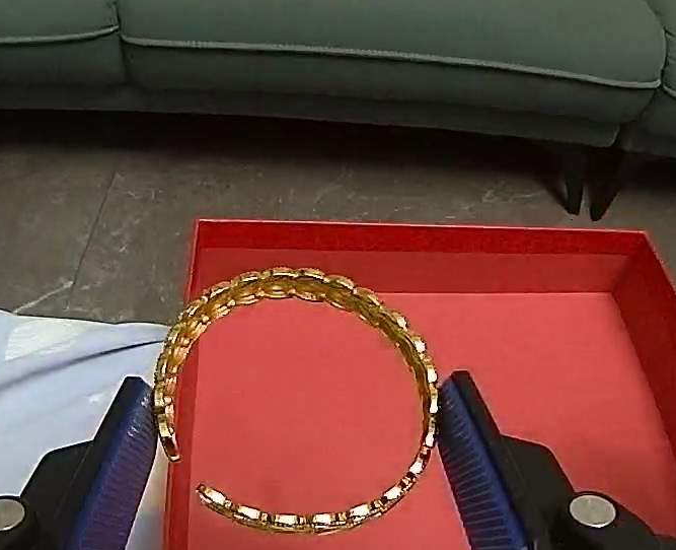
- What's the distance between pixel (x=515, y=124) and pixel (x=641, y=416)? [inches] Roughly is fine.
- 23 in
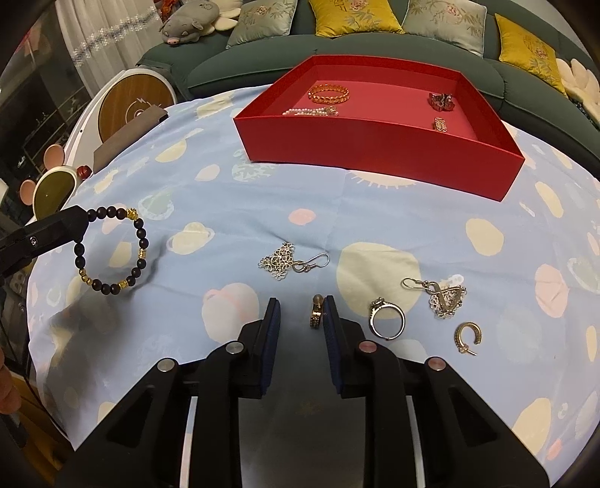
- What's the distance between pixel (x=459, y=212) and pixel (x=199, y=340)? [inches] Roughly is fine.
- 8 in
